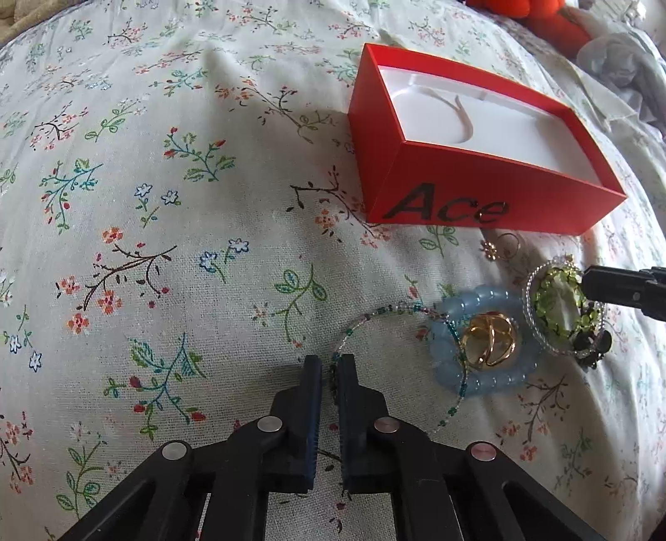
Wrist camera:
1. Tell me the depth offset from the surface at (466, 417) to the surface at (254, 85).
0.053 m
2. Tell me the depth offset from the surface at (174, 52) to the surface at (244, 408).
-0.087 m
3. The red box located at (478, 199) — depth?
0.139 m
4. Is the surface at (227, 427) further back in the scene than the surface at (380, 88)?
No
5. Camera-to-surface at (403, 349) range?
0.129 m
